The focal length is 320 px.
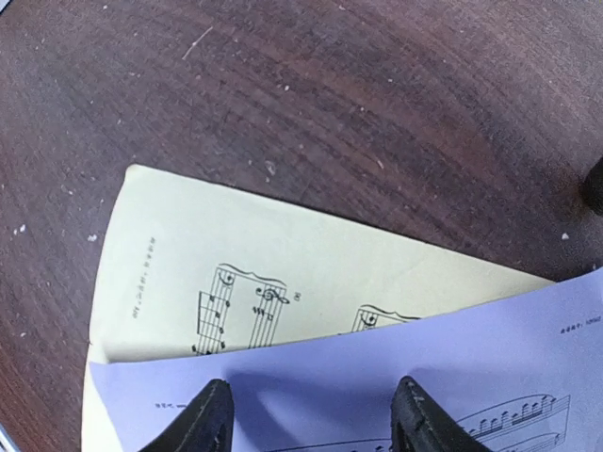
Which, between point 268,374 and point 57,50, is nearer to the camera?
point 268,374

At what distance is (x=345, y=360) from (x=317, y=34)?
116mm

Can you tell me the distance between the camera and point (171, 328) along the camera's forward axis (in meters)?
0.101

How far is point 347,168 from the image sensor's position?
0.333ft

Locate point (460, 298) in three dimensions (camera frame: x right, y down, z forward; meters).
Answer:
(0.050, 0.024, 0.095)

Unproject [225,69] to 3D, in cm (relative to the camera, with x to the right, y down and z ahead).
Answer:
(-3.0, -5.8, 10.8)

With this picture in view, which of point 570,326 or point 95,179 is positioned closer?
point 570,326

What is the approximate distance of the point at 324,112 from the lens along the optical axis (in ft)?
0.341

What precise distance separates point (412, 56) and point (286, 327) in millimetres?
106

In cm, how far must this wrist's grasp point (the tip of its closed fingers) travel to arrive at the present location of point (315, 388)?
0.3

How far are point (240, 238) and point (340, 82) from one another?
6.4cm

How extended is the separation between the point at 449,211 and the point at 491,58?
0.068 m

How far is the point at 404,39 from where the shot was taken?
0.105m

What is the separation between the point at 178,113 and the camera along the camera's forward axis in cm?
10.8

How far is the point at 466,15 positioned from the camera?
0.341 feet

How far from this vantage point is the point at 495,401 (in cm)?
8.8

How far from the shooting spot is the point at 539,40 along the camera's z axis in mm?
101

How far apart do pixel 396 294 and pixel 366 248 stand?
0.057 feet

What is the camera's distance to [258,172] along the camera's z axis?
0.103 metres

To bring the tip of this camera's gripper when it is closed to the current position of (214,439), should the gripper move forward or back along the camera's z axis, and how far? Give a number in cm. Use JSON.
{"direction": "back", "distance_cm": 1.7}

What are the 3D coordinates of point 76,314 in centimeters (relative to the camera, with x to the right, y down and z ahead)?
(-9.4, 3.7, 10.4)

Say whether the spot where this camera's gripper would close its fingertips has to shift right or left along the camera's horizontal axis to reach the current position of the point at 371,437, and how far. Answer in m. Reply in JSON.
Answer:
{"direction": "right", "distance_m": 0.021}

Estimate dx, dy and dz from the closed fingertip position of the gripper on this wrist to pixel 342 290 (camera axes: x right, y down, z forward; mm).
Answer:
(10, -34, 6)

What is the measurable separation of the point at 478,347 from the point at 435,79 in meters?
0.096
